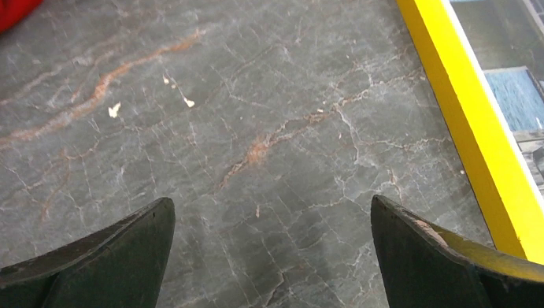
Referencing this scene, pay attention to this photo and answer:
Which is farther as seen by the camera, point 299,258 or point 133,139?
point 133,139

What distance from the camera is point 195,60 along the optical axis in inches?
9.38

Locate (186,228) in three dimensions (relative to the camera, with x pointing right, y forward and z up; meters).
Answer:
(-0.047, 0.188, -0.041)

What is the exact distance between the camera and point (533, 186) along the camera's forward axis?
195 millimetres

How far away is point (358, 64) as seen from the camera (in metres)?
0.24

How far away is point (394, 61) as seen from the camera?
0.24 m

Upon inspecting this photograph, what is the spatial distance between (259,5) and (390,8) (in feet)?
0.34

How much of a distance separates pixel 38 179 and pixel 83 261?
14.7cm

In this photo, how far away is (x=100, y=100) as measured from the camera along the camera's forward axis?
22.1cm

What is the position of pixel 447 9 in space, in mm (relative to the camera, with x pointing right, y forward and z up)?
(132, 255, 109)

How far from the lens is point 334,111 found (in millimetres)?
224

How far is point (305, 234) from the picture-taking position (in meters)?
0.19

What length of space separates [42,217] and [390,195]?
0.650 feet

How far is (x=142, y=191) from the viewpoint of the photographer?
0.20 meters

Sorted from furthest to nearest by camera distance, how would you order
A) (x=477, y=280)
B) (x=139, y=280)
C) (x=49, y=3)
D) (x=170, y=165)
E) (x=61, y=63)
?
1. (x=49, y=3)
2. (x=61, y=63)
3. (x=170, y=165)
4. (x=139, y=280)
5. (x=477, y=280)

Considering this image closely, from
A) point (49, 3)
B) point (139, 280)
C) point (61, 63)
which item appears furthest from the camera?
point (49, 3)

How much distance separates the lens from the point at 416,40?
24.8 cm

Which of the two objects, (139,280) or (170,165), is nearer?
(139,280)

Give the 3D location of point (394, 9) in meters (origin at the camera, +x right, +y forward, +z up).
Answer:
(0.096, 0.266, 0.113)

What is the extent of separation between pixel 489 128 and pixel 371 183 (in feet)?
0.26

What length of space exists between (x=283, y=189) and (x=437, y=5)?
177mm

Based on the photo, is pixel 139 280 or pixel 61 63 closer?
pixel 139 280

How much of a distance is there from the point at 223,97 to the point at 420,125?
0.13m
